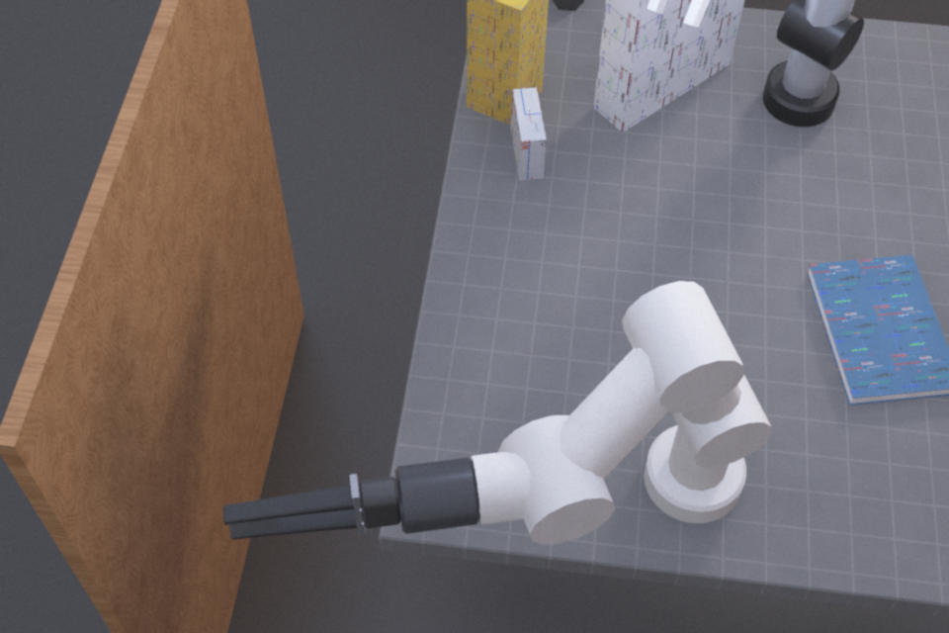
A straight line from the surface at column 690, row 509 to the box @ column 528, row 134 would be 49 centimetres long.
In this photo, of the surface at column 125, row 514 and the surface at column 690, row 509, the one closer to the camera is the surface at column 690, row 509.
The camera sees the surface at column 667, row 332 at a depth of 107 centimetres.
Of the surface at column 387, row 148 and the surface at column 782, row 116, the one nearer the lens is the surface at column 782, row 116.
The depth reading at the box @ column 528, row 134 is 152 centimetres.
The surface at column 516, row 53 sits 152 centimetres from the camera.
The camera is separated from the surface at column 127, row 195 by 145 centimetres.
